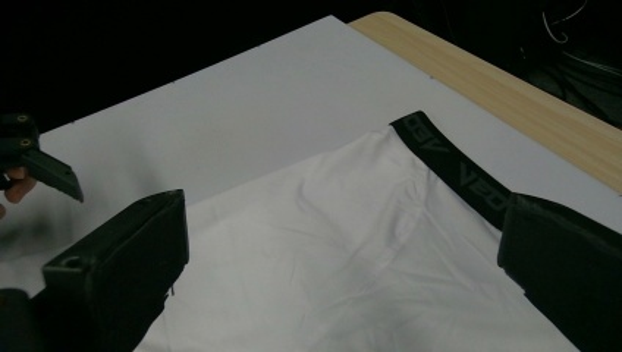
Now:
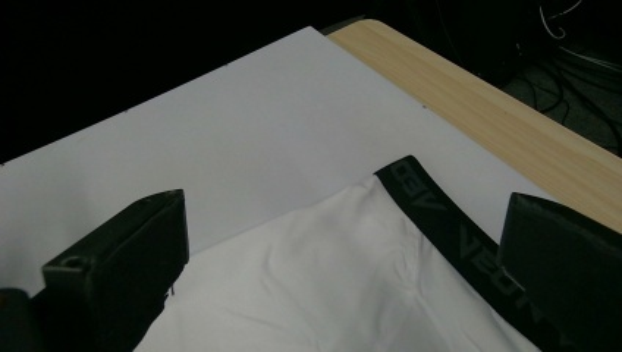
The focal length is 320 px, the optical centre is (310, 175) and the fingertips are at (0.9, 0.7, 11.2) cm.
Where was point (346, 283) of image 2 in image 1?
[367, 203]
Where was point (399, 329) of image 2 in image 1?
[410, 233]
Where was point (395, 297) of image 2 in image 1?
[407, 211]
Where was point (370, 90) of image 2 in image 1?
[385, 64]
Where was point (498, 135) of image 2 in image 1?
[496, 102]
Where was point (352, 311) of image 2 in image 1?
[373, 222]
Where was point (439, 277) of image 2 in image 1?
[443, 198]
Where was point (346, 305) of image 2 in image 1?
[367, 218]
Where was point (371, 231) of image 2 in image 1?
[387, 166]
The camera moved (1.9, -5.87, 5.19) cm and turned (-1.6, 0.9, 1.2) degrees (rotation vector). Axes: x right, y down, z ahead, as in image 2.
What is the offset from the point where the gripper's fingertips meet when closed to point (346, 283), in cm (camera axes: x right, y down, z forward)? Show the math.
Match in image 1: (367, 203)
Lens distortion: small
With the camera's turn undone = (367, 203) rotated by (1.6, -0.9, -1.2) degrees = (362, 193)
Shift in y = 193 − 283 = -90 px
Pixels from centre = 193 − 175 = 18 px
Depth = (focal length × move down − pixels from centre × move ahead) / shift = (320 × (-5.87) − 18 × 5.19) / (-90) = (-1878.4 − 93.42) / (-90) = -1971.82 / (-90) = 21.9 cm
Right of the camera = (x − centre x) × depth / focal length = (346 − 310) × 21.9 / 320 = 2.5 cm
Down from the camera = (y − centre y) × depth / focal length = (283 − 175) × 21.9 / 320 = 7.4 cm
From the fingertips = (right, down, depth) − fingertips = (2.5, 7.4, 21.9) − (0.9, 0.7, 11.2) = (1.6, 6.7, 10.7) cm
Between the fingers? no
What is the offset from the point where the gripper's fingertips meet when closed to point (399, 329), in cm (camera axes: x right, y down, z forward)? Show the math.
Match in image 1: (410, 233)
Lens distortion: small
With the camera's turn undone = (410, 233) rotated by (1.6, -0.9, -1.2) degrees = (405, 222)
Shift in y = 222 − 329 = -107 px
Pixels from centre = 222 − 175 = 47 px
Depth = (focal length × move down − pixels from centre × move ahead) / shift = (320 × (-5.87) − 47 × 5.19) / (-107) = (-1878.4 − 243.93) / (-107) = -2122.33 / (-107) = 19.8 cm
Right of the camera = (x − centre x) × depth / focal length = (399 − 310) × 19.8 / 320 = 5.5 cm
Down from the camera = (y − centre y) × depth / focal length = (329 − 175) × 19.8 / 320 = 9.5 cm
From the fingertips = (right, down, depth) − fingertips = (5.5, 9.5, 19.8) − (0.9, 0.7, 11.2) = (4.6, 8.8, 8.6) cm
Between the fingers? no
